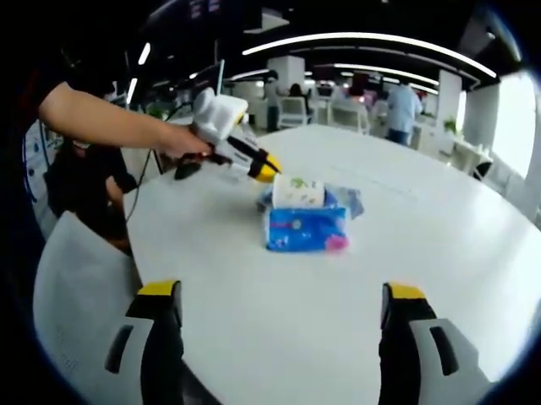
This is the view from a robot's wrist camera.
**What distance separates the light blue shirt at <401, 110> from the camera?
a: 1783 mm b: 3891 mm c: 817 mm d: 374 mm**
a

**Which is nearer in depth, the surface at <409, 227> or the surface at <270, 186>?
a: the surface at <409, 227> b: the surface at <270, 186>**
a

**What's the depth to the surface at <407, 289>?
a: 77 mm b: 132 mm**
a

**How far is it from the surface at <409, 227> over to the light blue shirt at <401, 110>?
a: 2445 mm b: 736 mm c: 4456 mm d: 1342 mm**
a

